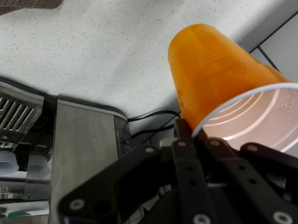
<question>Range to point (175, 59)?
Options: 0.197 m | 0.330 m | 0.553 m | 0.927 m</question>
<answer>0.197 m</answer>
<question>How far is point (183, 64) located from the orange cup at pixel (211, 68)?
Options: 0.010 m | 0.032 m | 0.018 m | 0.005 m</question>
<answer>0.032 m</answer>
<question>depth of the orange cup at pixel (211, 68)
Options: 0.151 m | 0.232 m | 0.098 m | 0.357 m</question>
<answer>0.151 m</answer>
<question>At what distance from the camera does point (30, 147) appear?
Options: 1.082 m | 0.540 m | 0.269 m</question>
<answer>0.540 m</answer>
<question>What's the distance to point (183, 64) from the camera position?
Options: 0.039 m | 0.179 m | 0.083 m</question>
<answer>0.179 m</answer>
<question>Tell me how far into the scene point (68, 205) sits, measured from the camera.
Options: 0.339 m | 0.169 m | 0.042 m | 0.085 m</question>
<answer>0.085 m</answer>
